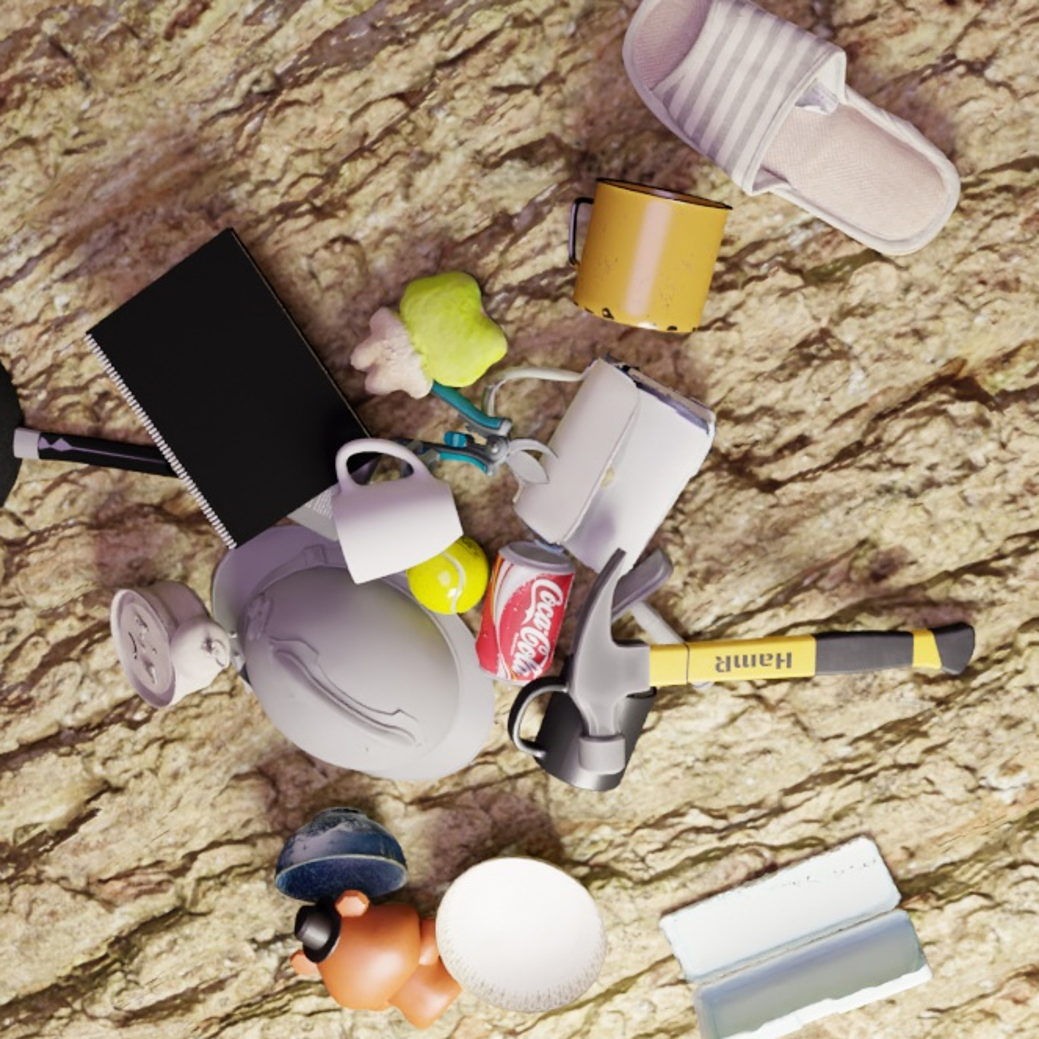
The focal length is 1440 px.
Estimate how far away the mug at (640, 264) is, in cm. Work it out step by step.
Endpoints: (569, 235), (714, 272)
Physical size ≈ 11.0 cm
Apparent size = √((714 - 569)² + (272 - 235)²) = 150 px
Distance = focal length · physical size / apparent size = 1440 · 11.0 / 150 = 105.6 cm
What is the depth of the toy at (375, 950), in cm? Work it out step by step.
Endpoints: (295, 936), (455, 980)
Physical size ≈ 14.4 cm
Apparent size = √((455 - 295)² + (980 - 936)²) = 166 px
Distance = focal length · physical size / apparent size = 1440 · 14.4 / 166 = 124.9 cm
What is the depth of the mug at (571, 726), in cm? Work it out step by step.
Endpoints: (513, 702), (634, 749)
Physical size ≈ 10.5 cm
Apparent size = √((634 - 513)² + (749 - 702)²) = 130 px
Distance = focal length · physical size / apparent size = 1440 · 10.5 / 130 = 116.3 cm
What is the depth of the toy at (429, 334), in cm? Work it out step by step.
Endpoints: (350, 363), (481, 293)
Physical size ≈ 11.6 cm
Apparent size = √((481 - 350)² + (363 - 293)²) = 149 px
Distance = focal length · physical size / apparent size = 1440 · 11.6 / 149 = 112.1 cm
